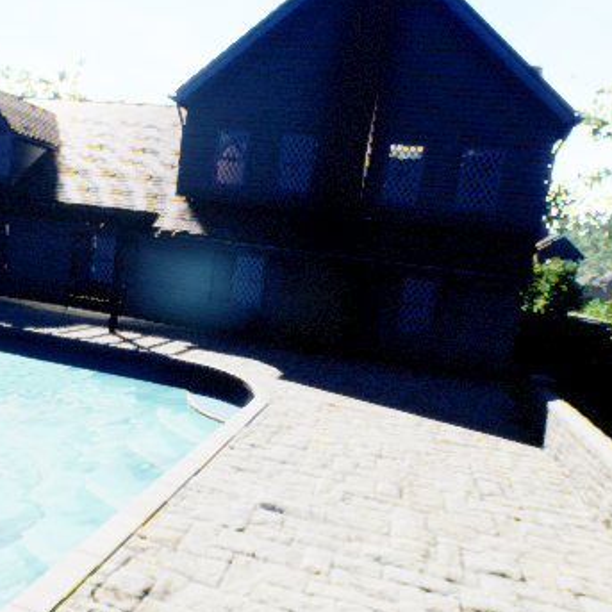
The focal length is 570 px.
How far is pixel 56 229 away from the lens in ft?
61.4

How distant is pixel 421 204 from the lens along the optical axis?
16800 millimetres

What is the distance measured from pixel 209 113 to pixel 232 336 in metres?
6.75

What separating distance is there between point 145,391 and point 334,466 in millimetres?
6916

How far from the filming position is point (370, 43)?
16219 mm

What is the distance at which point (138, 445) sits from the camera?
10.7 meters

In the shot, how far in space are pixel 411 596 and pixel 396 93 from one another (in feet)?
47.8

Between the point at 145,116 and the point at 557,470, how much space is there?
19.5 metres

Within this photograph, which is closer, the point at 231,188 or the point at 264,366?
the point at 264,366

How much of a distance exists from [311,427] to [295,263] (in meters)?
8.20

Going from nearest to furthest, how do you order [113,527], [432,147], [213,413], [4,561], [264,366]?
[113,527]
[4,561]
[213,413]
[264,366]
[432,147]

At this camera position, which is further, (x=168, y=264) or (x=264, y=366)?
(x=168, y=264)

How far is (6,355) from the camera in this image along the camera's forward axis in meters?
13.7

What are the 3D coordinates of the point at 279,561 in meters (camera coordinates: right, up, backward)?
(-0.25, -2.32, -4.98)

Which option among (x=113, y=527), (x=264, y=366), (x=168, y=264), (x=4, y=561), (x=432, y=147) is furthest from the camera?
(x=168, y=264)

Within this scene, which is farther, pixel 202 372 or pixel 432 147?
pixel 432 147

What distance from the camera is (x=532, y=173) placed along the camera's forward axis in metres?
16.3

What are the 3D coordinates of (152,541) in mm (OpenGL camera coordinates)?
(-1404, -2154, -4891)

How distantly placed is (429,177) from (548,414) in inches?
330

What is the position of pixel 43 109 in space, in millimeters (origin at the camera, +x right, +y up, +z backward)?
(-10260, 7589, -21876)

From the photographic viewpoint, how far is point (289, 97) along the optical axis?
678 inches

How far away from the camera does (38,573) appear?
7868 mm

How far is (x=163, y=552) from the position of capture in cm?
475
